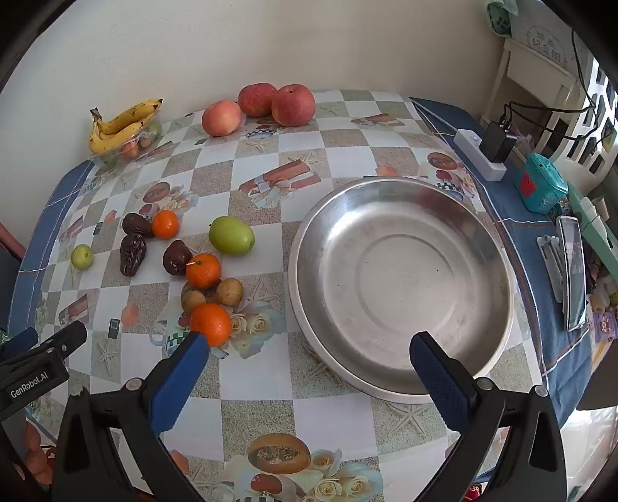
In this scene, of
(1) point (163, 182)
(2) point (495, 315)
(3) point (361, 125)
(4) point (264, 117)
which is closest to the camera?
(2) point (495, 315)

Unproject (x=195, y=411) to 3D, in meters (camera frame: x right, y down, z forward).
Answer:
(-0.101, 0.131, 0.166)

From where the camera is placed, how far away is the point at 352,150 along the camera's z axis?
0.296 meters

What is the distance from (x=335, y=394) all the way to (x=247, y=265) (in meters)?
0.146

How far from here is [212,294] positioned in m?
0.220

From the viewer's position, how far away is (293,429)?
0.159m

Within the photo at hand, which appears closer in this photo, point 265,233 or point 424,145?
point 265,233

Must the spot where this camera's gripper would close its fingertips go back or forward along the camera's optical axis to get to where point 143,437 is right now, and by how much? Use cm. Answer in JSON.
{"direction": "back", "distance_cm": 9.0}

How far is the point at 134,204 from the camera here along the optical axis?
0.287 m

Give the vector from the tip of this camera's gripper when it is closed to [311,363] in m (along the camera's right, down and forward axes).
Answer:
(0.002, 0.046, 0.058)

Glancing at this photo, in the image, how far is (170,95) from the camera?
361 mm

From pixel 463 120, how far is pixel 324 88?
325mm

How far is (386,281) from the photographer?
0.716ft

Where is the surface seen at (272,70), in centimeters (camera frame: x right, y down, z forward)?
(-7.3, -40.2, 36.2)

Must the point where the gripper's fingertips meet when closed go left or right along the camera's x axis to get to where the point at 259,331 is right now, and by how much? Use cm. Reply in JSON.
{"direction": "left", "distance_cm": 4.4}

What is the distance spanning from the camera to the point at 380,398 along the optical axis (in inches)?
5.64

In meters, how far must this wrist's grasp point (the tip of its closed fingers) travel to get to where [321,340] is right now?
0.045

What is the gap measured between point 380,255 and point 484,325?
0.436 feet

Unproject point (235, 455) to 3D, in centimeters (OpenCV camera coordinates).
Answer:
(-6.1, 16.0, 14.5)

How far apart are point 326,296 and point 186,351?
0.478 ft

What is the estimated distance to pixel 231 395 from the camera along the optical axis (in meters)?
0.175

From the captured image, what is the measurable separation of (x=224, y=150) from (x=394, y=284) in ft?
0.989

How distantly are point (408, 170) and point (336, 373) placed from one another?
0.869 ft

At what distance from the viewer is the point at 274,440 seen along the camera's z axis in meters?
0.154

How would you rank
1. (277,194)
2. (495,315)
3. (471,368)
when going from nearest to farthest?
1. (471,368)
2. (495,315)
3. (277,194)

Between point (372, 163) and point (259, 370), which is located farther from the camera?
point (372, 163)

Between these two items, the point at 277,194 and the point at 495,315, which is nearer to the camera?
the point at 495,315
